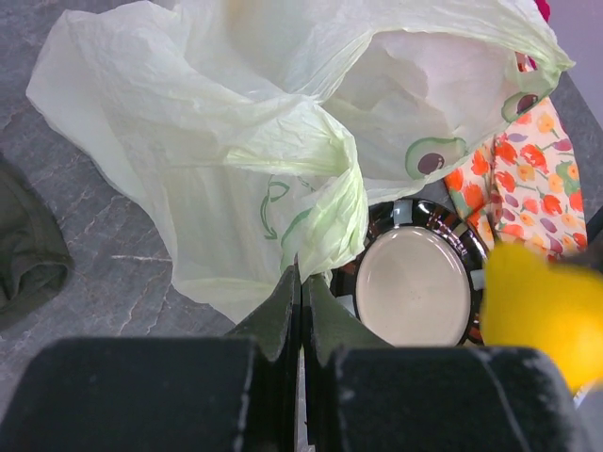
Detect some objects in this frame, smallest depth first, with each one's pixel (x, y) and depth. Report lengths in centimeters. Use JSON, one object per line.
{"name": "yellow object", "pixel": [556, 310], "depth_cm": 17.5}
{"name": "dark green cloth", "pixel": [36, 262], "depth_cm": 29.3}
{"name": "round black-rimmed bowl", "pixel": [383, 217], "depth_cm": 42.4}
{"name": "orange floral cloth", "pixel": [523, 184], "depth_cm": 50.2}

